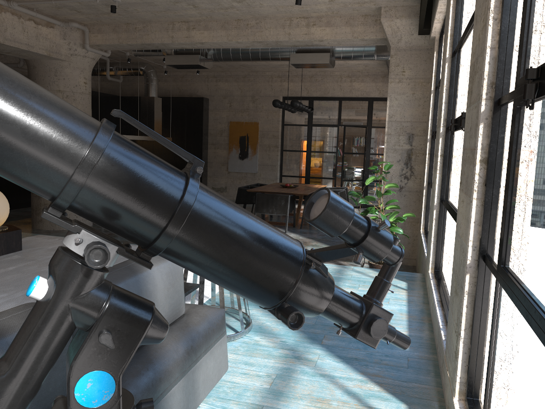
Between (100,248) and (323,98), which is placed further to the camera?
(323,98)

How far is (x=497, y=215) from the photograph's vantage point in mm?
1767

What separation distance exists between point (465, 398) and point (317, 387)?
2.42 ft

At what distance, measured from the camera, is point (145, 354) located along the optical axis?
6.21 ft

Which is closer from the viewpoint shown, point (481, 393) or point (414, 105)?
point (481, 393)

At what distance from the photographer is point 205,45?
7984mm

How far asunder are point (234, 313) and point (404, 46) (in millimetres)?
4923

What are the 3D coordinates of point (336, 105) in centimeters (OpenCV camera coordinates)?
(183, -282, 1349)

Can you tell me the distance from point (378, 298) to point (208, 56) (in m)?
8.48

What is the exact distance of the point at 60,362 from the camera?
1.47 m

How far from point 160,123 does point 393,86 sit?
707 cm

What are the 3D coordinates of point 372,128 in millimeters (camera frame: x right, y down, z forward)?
(2811, -2151, 13295)

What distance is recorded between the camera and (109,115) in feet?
46.2

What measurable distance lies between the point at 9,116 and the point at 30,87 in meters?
0.04

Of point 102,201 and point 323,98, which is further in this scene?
point 323,98

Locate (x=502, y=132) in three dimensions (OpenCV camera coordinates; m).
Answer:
(0.87, -0.27, 1.78)

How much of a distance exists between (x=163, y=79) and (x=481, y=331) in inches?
554

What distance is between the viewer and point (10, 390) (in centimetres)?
47

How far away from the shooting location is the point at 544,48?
1302 mm

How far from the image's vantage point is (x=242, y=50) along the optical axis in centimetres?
832

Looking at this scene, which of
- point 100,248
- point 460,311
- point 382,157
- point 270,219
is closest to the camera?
point 100,248

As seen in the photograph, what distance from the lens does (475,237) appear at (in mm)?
1959

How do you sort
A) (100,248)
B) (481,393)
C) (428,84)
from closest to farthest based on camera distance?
(100,248)
(481,393)
(428,84)
